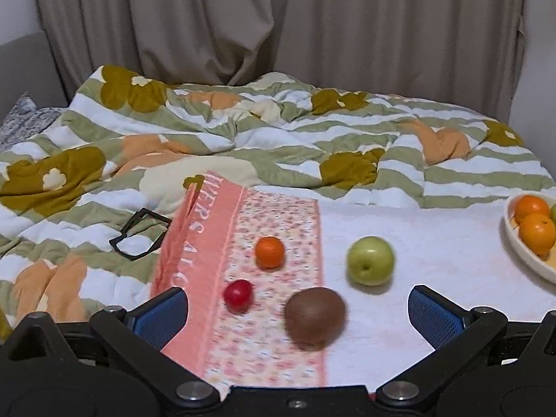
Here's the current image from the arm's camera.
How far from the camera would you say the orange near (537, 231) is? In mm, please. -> 384 mm.
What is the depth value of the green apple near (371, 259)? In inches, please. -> 14.0 in.
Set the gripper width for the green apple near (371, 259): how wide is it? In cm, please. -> 5.2 cm.
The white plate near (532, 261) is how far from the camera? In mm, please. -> 369 mm.
